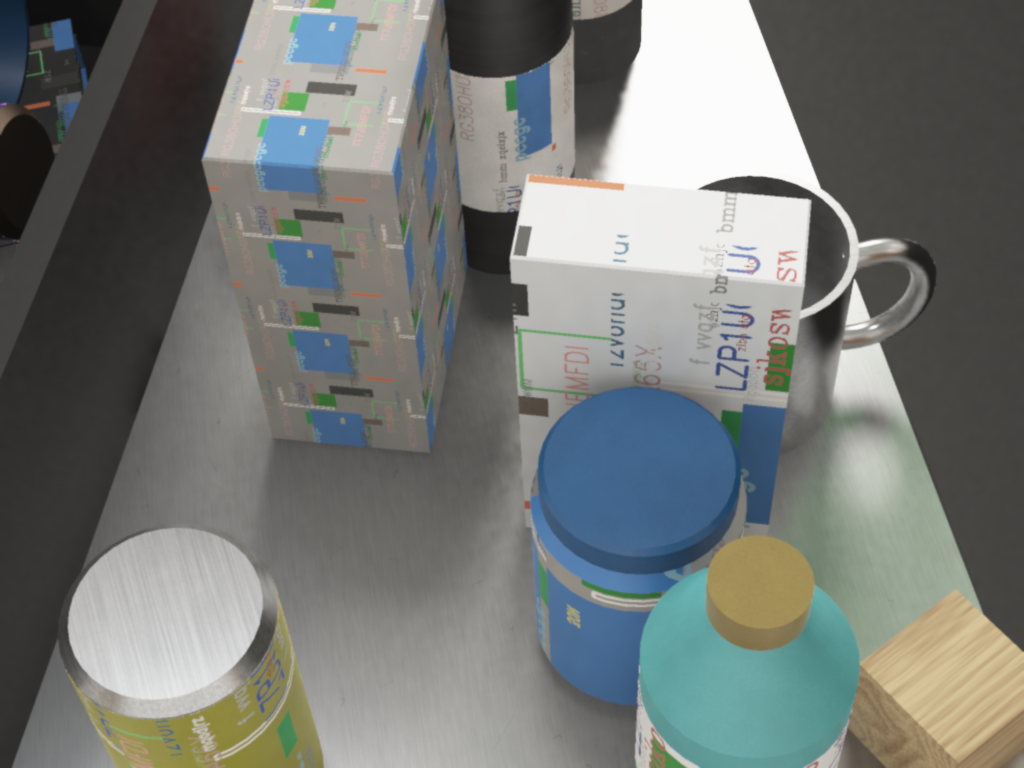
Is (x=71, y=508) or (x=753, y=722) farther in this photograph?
(x=71, y=508)

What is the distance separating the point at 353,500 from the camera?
0.700 metres

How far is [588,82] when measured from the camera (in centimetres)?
83.0

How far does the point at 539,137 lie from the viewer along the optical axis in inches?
27.73

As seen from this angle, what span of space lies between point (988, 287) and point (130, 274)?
1.600 ft

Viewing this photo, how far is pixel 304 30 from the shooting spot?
24.51 inches

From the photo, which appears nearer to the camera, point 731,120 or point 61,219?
point 61,219

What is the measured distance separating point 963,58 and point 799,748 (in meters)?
0.535

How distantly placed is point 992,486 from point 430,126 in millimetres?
504

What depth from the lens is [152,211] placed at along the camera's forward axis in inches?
28.33

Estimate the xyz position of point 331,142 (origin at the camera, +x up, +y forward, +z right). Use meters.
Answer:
(0.079, 0.590, -0.059)

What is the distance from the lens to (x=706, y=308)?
0.566 m

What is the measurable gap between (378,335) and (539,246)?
0.361 ft

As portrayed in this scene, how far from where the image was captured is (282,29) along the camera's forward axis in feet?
2.045

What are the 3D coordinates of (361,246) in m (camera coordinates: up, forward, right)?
(0.047, 0.613, -0.051)

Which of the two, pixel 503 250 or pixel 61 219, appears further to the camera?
pixel 503 250

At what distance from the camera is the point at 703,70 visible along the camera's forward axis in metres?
0.834
